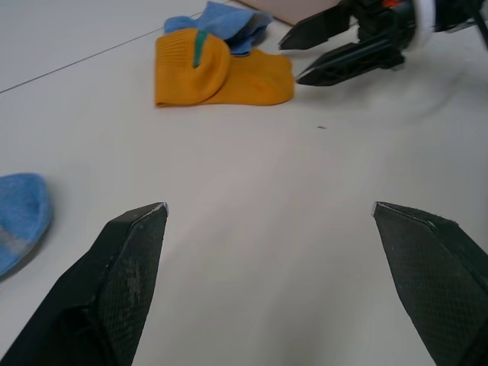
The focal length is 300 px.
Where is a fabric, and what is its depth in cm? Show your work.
Position in the image: (241, 27)
Opposite edges: (171, 17), (261, 36)
Span in the image = √((261 - 171)² + (36 - 17)²) = 92 px
True span ≈ 10.3 cm
Distance from the camera = focal length × true span / span in the image = 300 × 10.3 / 92 = 33.6 cm
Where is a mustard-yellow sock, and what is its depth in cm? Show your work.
Position in the image: (258, 79)
Opposite edges: (156, 68), (291, 66)
Span in the image = √((291 - 156)² + (68 - 66)²) = 135 px
True span ≈ 13.4 cm
Distance from the camera = focal length × true span / span in the image = 300 × 13.4 / 135 = 29.8 cm
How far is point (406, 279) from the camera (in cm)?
8.2
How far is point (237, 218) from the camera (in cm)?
19.5
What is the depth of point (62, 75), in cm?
28.3
